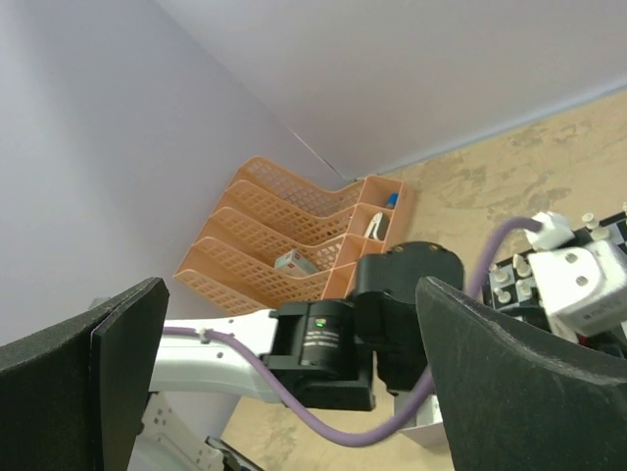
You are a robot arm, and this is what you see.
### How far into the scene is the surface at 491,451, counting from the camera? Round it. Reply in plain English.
The z-distance from the camera to the surface at 491,451 is 9 centimetres.

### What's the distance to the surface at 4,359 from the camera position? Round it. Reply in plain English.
The surface at 4,359 appears at a camera distance of 7 centimetres.

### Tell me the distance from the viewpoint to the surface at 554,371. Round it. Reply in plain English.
The surface at 554,371 is at a depth of 7 centimetres.

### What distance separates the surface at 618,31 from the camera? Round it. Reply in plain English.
Along the camera's viewing axis, the surface at 618,31 is 62 centimetres out.

